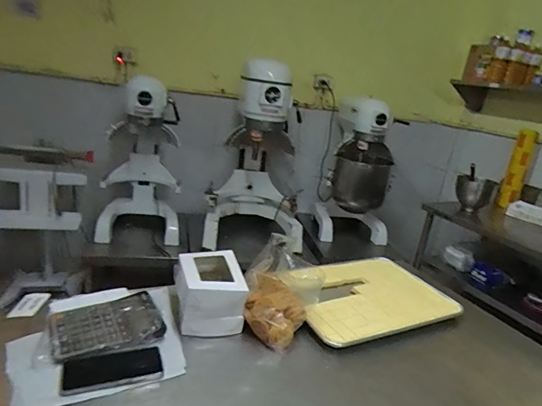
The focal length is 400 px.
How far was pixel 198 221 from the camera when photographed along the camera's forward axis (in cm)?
250.6

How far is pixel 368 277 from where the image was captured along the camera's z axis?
1.194 m

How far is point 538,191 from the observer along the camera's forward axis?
7.935 feet

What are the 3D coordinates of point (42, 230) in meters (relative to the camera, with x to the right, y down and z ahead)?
(-1.152, 0.138, 2.011)

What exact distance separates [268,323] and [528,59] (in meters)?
2.391

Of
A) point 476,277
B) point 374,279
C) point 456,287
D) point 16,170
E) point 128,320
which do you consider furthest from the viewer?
point 456,287

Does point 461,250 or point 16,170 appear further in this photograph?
point 461,250

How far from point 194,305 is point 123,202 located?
5.207 feet

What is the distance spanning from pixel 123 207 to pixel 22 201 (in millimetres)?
487

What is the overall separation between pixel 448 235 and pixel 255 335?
1.820 metres

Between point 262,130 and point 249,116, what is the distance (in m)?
0.184

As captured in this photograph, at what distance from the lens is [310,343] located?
86.9cm

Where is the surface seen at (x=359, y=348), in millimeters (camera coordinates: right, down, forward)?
(193, 319, 869)

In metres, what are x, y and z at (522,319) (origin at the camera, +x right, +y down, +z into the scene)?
(1.238, 0.574, 1.959)

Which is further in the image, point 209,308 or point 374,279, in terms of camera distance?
point 374,279

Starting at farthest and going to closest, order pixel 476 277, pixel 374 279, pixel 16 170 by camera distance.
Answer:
1. pixel 476 277
2. pixel 16 170
3. pixel 374 279

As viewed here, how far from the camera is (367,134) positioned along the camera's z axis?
2380mm

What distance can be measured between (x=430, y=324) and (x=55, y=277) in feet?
6.933

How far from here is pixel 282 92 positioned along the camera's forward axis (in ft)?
6.631

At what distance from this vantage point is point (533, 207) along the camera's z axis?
88.76 inches

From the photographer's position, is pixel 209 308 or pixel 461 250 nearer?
pixel 209 308

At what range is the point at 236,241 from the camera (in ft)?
7.773

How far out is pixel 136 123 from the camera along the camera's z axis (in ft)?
6.590
